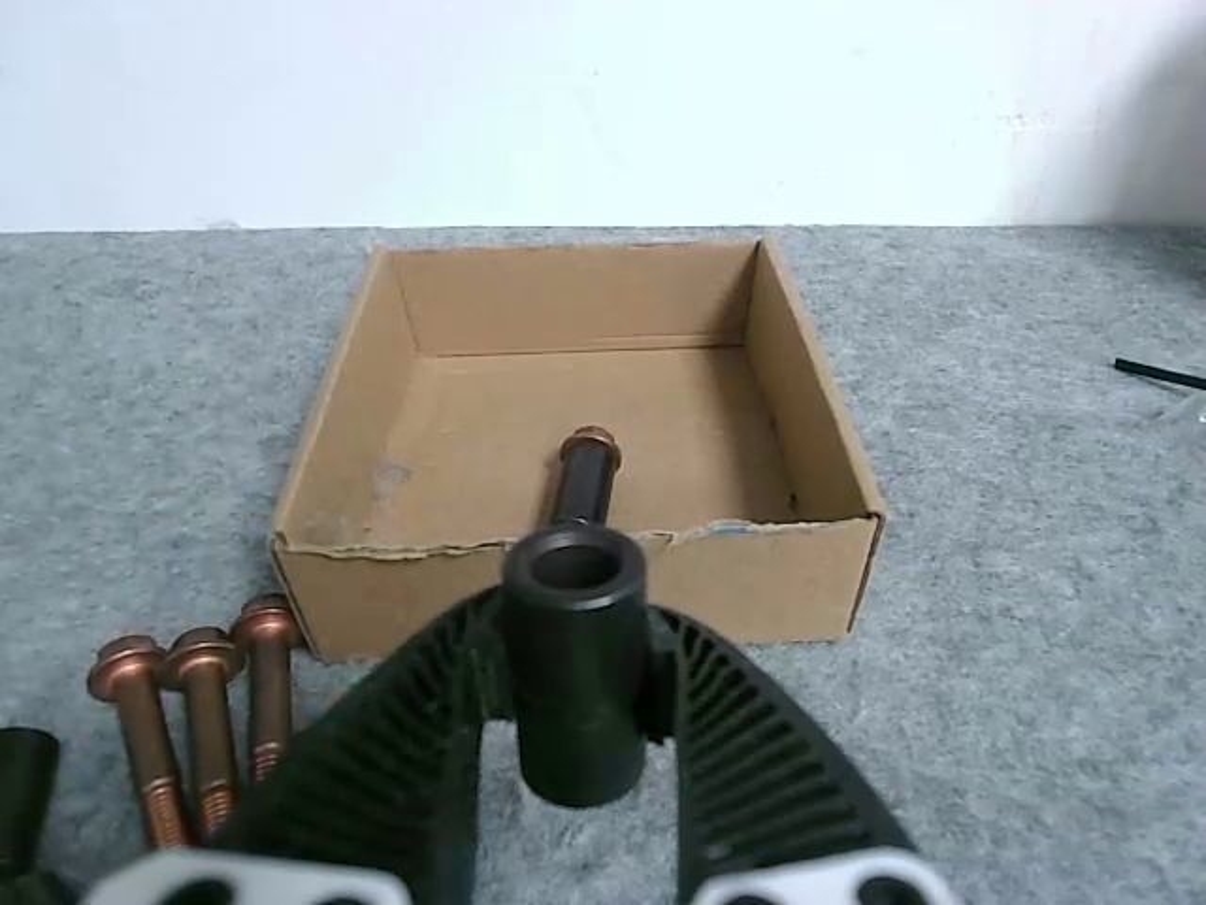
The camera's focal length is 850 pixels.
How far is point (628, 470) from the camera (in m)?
0.304
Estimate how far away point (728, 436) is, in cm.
31.8
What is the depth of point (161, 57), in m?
0.397
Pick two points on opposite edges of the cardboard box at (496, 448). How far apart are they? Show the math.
True size ≈ 15.4 cm
Edges: (296, 457), (854, 434)
Size in the image = √((854 - 296)² + (457 - 434)²) = 558 px
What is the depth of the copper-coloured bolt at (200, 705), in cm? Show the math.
True size ≈ 5.0 cm
Edges: (200, 628), (200, 815)
Size in the image = 815 - 628 = 187 px
Depth = focal length · true size / size in the image = 850 · 5.0 / 187 = 22.7 cm
